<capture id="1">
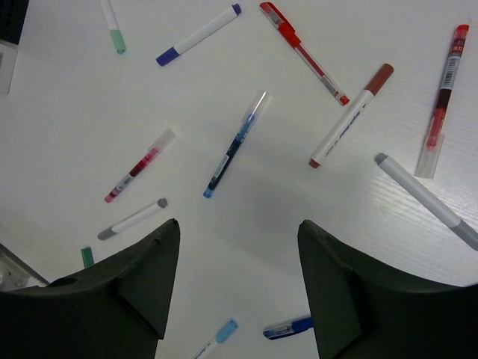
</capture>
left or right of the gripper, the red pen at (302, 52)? right
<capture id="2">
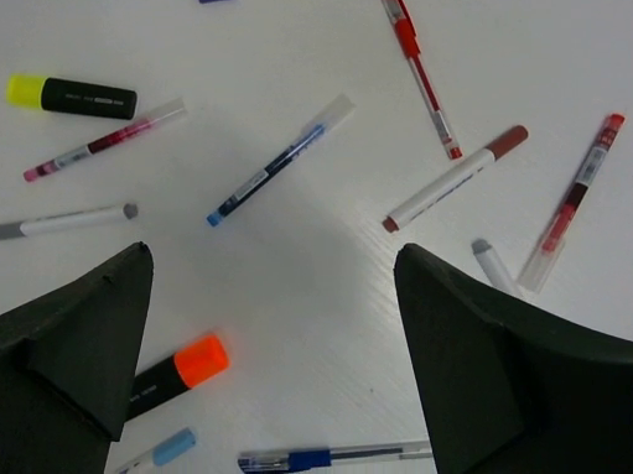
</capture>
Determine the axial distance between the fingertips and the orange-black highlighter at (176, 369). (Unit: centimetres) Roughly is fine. 5
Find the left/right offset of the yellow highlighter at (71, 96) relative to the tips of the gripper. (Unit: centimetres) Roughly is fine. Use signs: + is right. -16
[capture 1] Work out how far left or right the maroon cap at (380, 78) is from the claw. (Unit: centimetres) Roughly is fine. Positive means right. 14
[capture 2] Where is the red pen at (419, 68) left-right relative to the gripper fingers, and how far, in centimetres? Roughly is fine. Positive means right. 11
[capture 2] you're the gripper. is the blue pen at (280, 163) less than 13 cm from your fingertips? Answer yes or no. No
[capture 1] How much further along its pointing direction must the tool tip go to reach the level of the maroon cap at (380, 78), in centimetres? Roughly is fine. 18
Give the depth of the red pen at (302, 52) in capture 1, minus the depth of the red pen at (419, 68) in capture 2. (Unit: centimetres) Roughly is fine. -5
